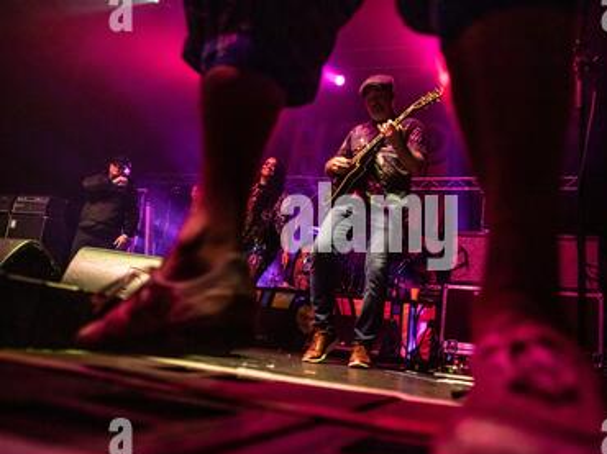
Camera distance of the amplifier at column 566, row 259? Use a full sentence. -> The amplifier at column 566, row 259 sits 4.74 m from the camera.
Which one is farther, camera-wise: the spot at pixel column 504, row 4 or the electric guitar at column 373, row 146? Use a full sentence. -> Comparing how far the spot at pixel column 504, row 4 and the electric guitar at column 373, row 146 are from the camera, the farther is the electric guitar at column 373, row 146.
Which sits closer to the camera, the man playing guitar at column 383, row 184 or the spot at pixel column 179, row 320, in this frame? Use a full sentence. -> Of the man playing guitar at column 383, row 184 and the spot at pixel column 179, row 320, the camera is closer to the spot at pixel column 179, row 320.
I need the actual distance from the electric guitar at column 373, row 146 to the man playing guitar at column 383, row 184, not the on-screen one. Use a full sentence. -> The direct distance between the electric guitar at column 373, row 146 and the man playing guitar at column 383, row 184 works out to 0.24 m.
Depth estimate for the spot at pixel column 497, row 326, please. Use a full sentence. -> The distance from the camera to the spot at pixel column 497, row 326 is 1.33 m.
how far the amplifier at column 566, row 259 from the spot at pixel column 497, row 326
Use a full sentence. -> The direct distance between the amplifier at column 566, row 259 and the spot at pixel column 497, row 326 works out to 3.60 m.
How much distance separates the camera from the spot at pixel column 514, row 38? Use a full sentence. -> The picture puts the spot at pixel column 514, row 38 at a depth of 1.37 m.
